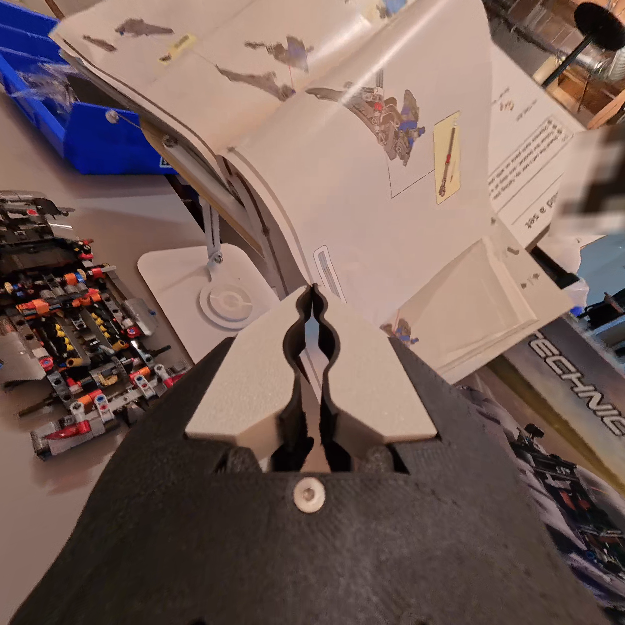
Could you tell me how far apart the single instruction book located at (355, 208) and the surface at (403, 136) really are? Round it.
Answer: 6 cm
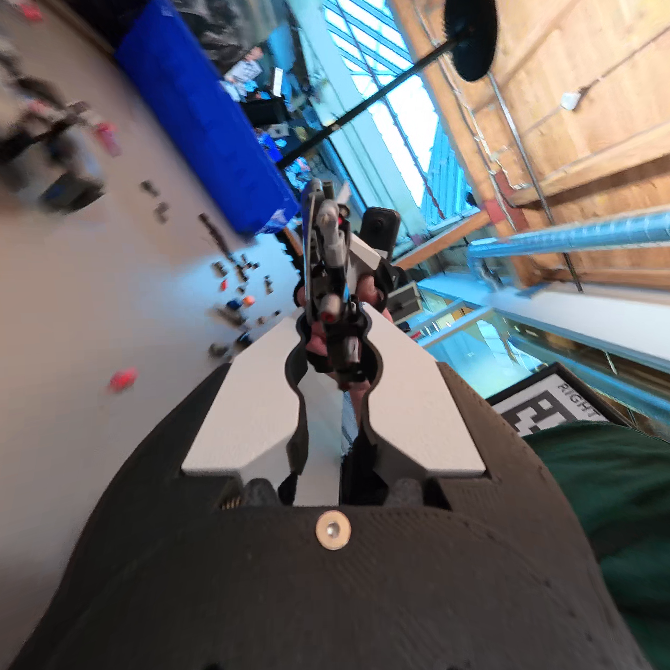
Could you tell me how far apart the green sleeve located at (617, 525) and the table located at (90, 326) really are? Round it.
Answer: 45 cm
